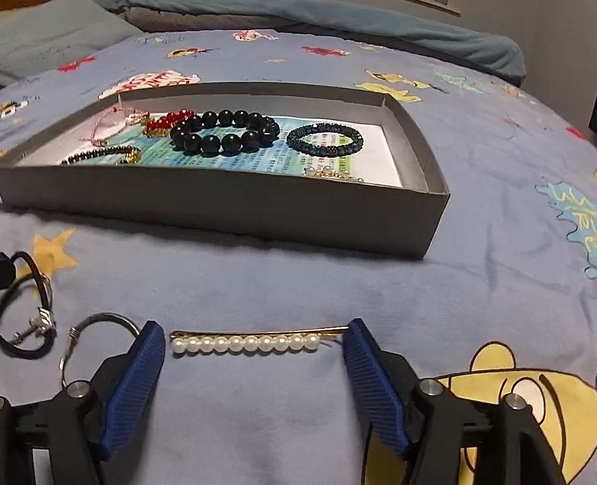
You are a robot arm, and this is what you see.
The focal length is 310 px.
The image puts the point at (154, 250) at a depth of 14.1 cm.
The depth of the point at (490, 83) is 73.4 cm.
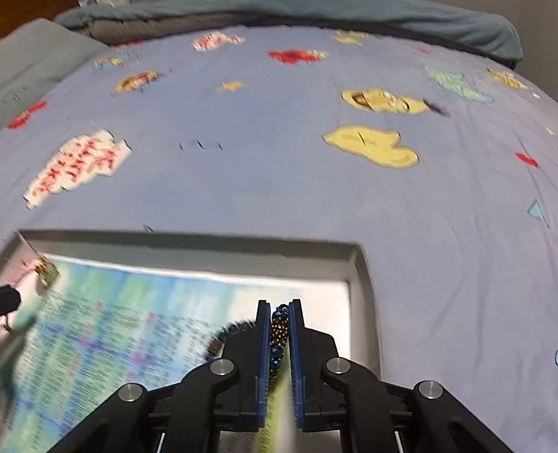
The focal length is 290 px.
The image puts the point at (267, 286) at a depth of 17.6 cm.
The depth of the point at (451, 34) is 69.5 cm.
